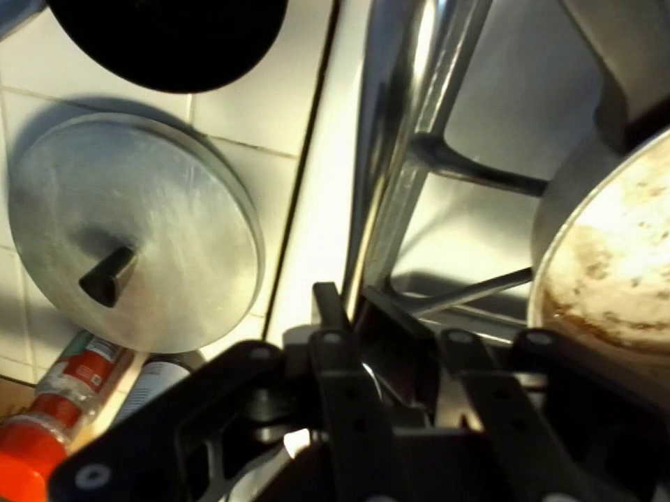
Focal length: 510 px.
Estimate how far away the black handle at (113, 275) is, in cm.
28.5
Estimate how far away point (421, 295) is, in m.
0.312
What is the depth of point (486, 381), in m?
0.101
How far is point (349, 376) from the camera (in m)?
0.103
